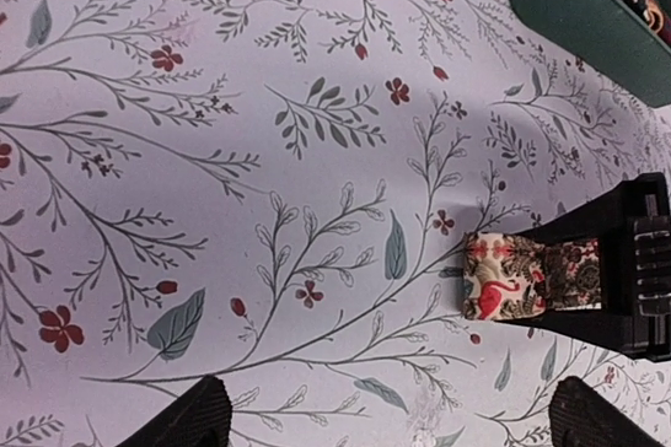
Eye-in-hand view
### Determine how far the end effector tips are from the printed fabric at (517, 278). Report lengths in inches. Just the number.
5.1

### fingertips to the green tray at (561, 0), forward component along the tool axis only (inches)? Just the number.
10.5

### How far left/right must the TCP travel to sit in line with the green tray at (561, 0) (inches)?
right by 5.3

### camera image wise should i go up or down to be aiming at the green tray at (561, 0)
up

